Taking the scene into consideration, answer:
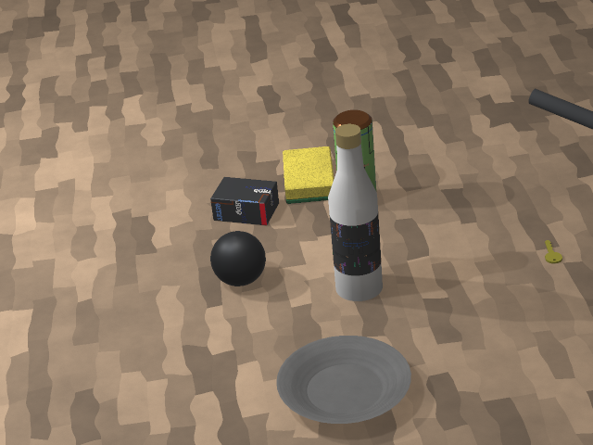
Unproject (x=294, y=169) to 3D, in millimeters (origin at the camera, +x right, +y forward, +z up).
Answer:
(-3, 1930, 76)

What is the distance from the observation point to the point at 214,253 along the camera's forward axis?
67.77 inches

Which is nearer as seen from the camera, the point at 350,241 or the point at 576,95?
the point at 350,241

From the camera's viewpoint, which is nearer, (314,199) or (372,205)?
(372,205)

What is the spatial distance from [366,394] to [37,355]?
41.7 centimetres

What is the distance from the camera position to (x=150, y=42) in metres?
2.373

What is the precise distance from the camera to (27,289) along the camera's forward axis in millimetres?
1784

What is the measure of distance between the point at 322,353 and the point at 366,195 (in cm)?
19.7

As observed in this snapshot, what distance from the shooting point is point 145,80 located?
2255 millimetres

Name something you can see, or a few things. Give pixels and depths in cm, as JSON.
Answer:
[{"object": "sponge", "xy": [308, 174], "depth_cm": 191.5}, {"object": "bottle", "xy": [354, 222], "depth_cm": 163.6}]

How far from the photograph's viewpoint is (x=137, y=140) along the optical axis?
208.9 cm

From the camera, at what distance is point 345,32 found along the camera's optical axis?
2339mm

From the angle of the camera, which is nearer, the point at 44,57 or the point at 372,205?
the point at 372,205

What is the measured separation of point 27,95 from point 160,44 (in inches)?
10.23

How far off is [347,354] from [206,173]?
1.604 feet

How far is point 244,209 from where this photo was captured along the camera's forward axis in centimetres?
185.8

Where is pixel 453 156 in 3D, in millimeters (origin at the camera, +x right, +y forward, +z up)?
(229, 1973, 96)

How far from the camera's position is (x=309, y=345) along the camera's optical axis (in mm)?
1607
